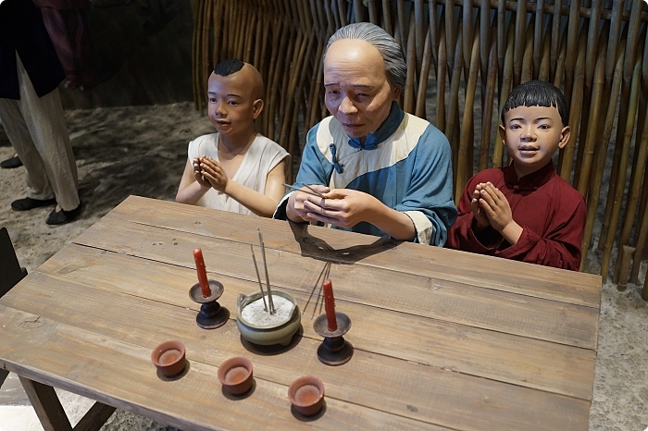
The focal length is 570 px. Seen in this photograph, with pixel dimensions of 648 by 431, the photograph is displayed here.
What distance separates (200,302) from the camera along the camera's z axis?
1485 millimetres

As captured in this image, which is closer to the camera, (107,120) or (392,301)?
(392,301)

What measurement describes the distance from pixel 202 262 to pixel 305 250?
16.5 inches

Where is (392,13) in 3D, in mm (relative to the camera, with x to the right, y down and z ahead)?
(319, -934, 2652)

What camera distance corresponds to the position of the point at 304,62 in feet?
10.4

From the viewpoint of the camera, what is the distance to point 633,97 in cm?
240

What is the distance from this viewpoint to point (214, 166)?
6.72ft

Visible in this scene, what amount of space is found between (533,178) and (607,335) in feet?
3.57

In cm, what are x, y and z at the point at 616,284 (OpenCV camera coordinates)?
(147, 35, 288)

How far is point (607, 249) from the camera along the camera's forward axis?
2.81 m

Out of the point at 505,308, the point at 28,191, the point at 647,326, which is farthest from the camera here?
the point at 28,191

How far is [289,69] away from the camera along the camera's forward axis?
339 cm

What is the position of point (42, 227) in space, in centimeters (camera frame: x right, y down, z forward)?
(-180, 7, 366)

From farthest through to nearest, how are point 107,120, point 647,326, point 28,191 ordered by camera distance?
1. point 107,120
2. point 28,191
3. point 647,326

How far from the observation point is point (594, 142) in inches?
100

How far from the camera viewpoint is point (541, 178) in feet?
6.32

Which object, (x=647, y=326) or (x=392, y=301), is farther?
(x=647, y=326)

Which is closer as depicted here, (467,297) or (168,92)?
(467,297)

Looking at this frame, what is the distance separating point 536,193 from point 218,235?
3.51ft

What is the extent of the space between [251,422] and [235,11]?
2.99 m

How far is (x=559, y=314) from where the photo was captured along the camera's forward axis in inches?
57.8

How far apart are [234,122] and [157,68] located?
10.8 ft

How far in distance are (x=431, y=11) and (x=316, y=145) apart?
90 centimetres
